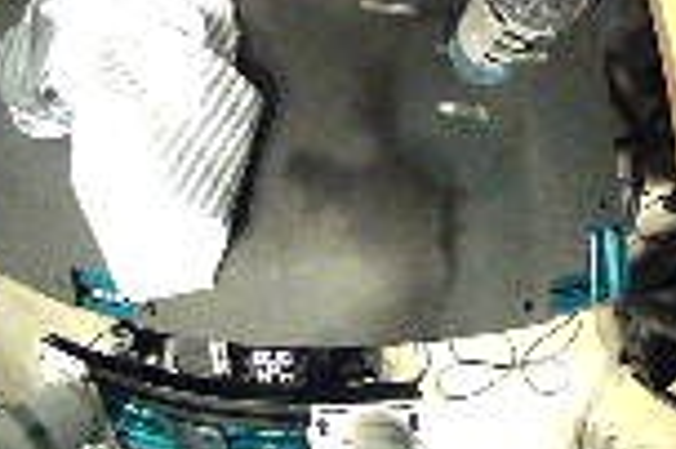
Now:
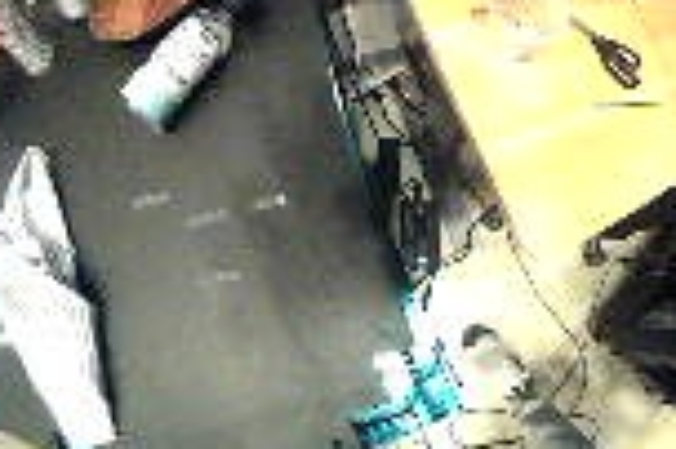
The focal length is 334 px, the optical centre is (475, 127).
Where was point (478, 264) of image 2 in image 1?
hidden
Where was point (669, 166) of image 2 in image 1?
out of view
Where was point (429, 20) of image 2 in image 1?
out of view
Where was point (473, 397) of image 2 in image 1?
hidden
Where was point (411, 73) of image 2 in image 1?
out of view
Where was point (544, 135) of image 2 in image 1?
out of view
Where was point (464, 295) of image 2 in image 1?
hidden
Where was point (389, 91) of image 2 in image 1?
hidden
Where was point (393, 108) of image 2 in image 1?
hidden
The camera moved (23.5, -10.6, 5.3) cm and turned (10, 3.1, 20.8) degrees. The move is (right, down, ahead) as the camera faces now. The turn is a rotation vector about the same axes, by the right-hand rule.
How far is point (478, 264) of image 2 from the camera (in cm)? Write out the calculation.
Match in image 1: hidden, so can't triangulate
Depth ≈ 111.4 cm
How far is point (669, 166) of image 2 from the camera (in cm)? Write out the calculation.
Match in image 1: out of view, so can't triangulate
Depth ≈ 45.5 cm
